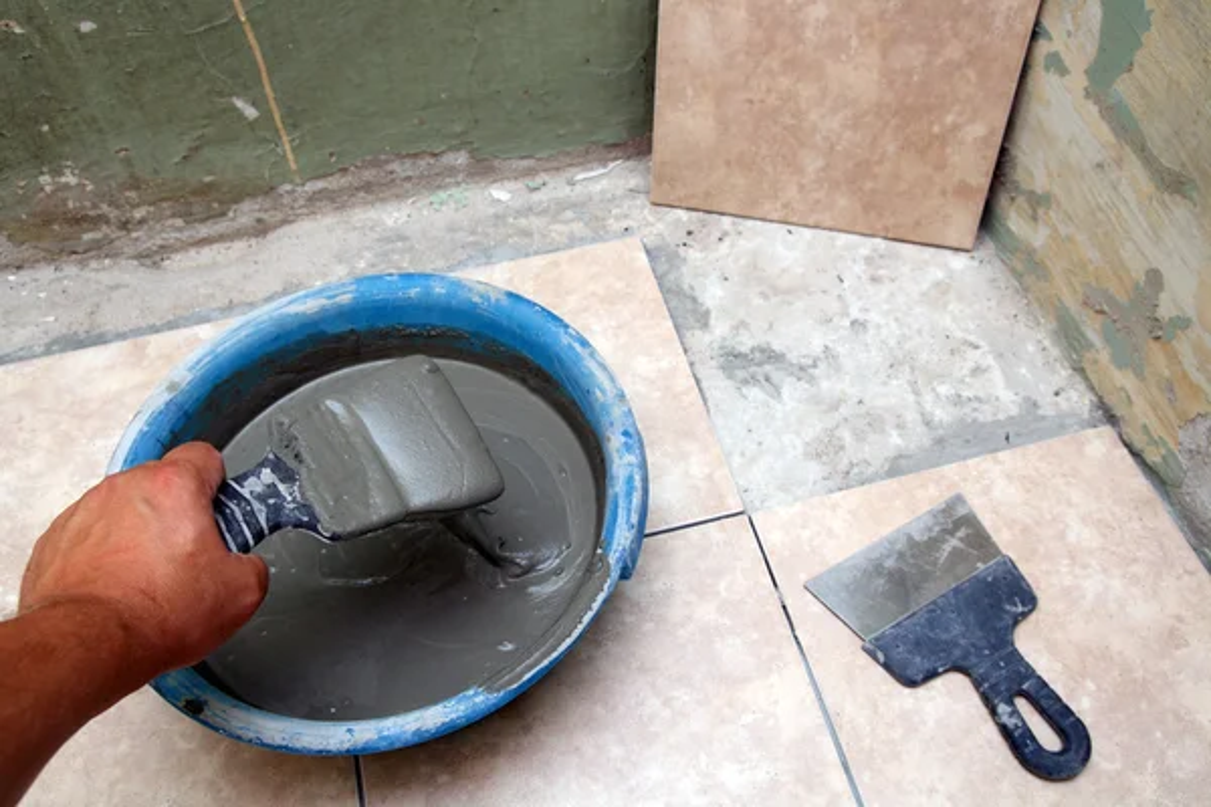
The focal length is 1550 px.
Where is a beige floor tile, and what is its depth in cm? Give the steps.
Position in the image: (638, 368)
Edges: (568, 253), (721, 513)
Apparent size = √((721 - 568)² + (513 - 253)²) = 302 px
Real size ≈ 22.2 cm
Distance from the camera = focal length · real size / apparent size = 1550 · 22.2 / 302 = 113.9 cm
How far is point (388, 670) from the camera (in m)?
0.934
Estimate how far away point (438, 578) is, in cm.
96.3
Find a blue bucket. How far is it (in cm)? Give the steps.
Position in the image: (384, 335)
Edges: (194, 719), (505, 291)
Apparent size = √((505 - 194)² + (719 - 291)²) = 529 px
Real size ≈ 32.8 cm
Distance from the camera = focal length · real size / apparent size = 1550 · 32.8 / 529 = 96.1 cm
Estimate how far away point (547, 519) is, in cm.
98.2
